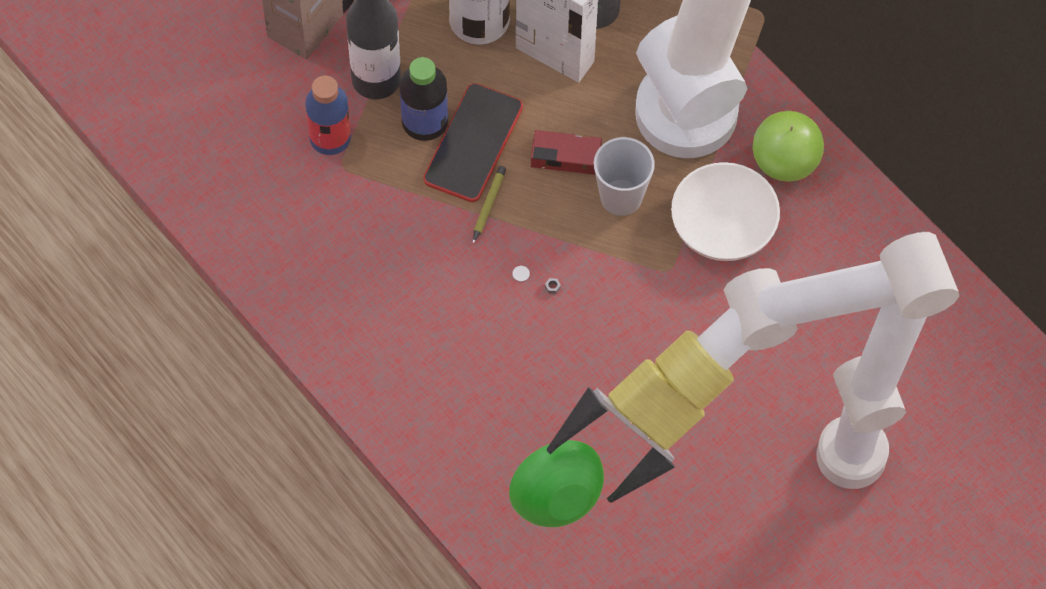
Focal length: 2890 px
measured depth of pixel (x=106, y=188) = 449 cm
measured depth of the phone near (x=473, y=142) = 345 cm
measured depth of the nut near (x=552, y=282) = 337 cm
